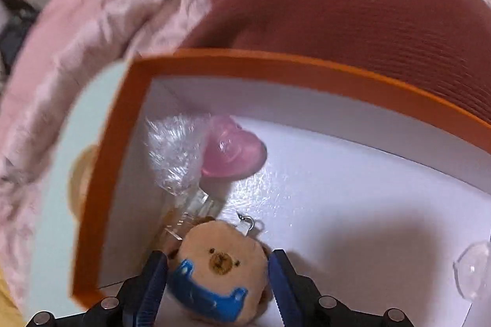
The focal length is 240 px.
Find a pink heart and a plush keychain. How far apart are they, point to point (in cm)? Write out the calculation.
Pink heart: pixel (233, 154), depth ≈ 13.2 cm
Plush keychain: pixel (218, 278), depth ≈ 11.3 cm
Difference in the image plane ≈ 6.3 cm
Depth difference = 13.2 − 11.3 = 1.9 cm
Distance = √(difference in the image plane² + depth difference²) = √(6.3² + 1.9²) = 6.6 cm
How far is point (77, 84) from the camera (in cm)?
28.1
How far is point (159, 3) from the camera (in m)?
0.30
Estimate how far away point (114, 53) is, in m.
0.31
